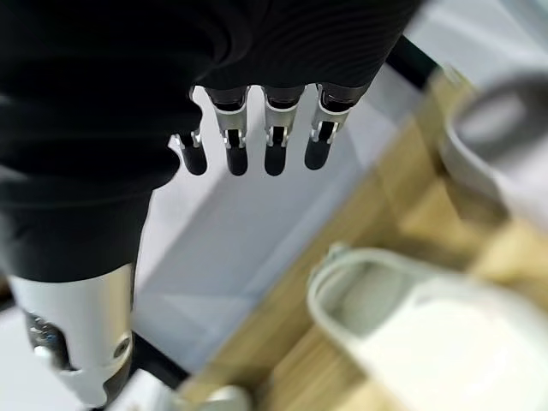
Give the depth of the spot at <92, 197> relative to the camera.
Answer:
Roughly 5.4 cm from the viewpoint.
What depth does the camera see the spot at <92, 289> at?
Answer:
Maybe 6.5 cm.
ok so the spot at <276, 102> and the spot at <86, 290>, which one is further away from the camera in this shot
Answer:
the spot at <276, 102>
What's the depth to the spot at <54, 363>?
Answer:
Approximately 7.2 cm.
Is the spot at <81, 356> at less than 20 cm from the camera?
Answer:
Yes
